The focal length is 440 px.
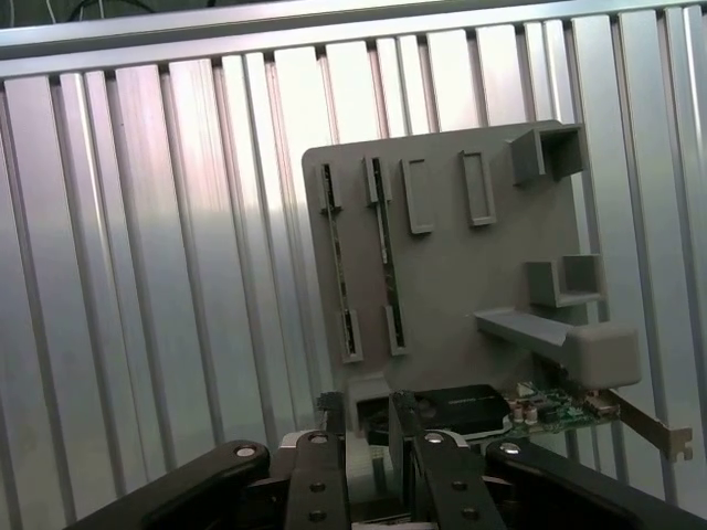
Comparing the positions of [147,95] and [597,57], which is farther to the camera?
[597,57]

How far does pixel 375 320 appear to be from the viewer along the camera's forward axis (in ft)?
1.081

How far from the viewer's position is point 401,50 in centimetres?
33.8

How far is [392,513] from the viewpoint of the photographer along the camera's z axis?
323mm

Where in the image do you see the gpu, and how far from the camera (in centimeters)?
[475, 406], 27.8 centimeters

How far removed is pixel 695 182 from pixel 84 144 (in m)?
0.486

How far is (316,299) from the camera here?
336 mm

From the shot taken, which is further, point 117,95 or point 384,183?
point 117,95

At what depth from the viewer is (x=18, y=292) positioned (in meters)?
0.322

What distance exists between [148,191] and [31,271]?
4.20 inches

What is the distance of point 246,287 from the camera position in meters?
0.333

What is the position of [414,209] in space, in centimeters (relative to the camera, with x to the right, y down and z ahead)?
(4.6, -4.5, 32.3)

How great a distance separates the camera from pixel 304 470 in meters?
0.091

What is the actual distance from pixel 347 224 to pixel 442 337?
113 mm

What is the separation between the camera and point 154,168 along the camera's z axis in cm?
32.7

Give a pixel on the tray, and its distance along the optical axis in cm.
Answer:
[464,276], 33.5 cm

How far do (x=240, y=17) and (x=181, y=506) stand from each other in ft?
1.139

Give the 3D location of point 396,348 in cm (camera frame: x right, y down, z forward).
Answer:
(3.1, 5.6, 31.2)

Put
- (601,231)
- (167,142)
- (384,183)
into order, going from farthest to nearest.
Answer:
(601,231) → (167,142) → (384,183)
